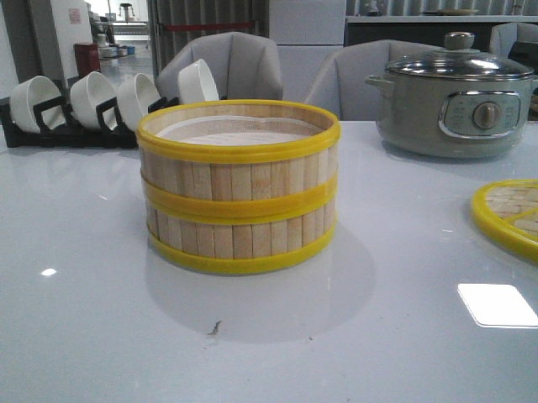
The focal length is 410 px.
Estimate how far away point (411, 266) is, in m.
0.417
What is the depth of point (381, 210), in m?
0.535
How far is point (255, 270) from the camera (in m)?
0.400
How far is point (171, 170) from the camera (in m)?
0.377
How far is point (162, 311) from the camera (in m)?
0.359
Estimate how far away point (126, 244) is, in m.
0.461
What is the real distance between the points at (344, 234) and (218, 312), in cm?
18.7
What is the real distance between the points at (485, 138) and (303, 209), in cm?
40.2
